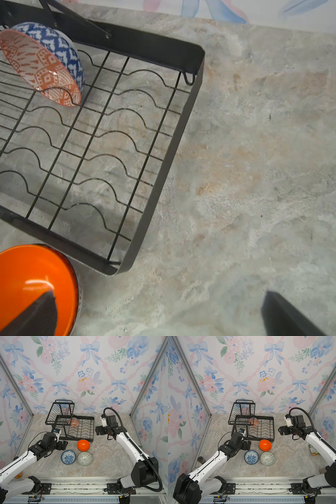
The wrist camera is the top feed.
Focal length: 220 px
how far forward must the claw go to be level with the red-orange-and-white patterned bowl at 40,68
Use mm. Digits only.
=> 323
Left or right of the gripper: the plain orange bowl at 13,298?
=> left
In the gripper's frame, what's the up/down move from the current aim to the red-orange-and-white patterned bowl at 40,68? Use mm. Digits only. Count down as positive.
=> -78
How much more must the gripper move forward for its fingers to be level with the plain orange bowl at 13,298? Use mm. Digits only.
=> 107
